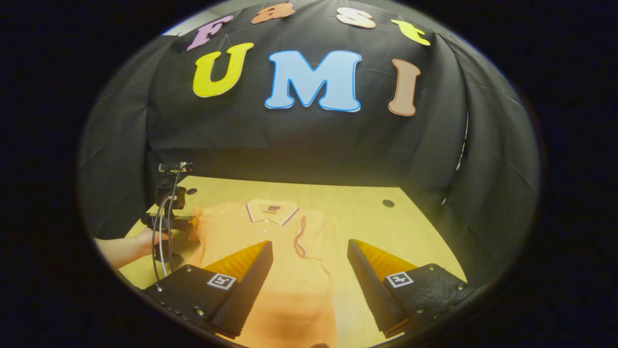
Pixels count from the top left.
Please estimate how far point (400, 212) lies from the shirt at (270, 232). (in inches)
It comes to 19 in.

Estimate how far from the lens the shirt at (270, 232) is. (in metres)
The shirt at (270, 232) sits about 0.40 m away.

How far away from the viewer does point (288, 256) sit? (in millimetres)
The camera is 332 mm from point (288, 256).

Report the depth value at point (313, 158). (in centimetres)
Roughly 61 cm.

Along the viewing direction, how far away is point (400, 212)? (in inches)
About 20 in from the camera.

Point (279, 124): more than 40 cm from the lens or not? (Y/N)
Y

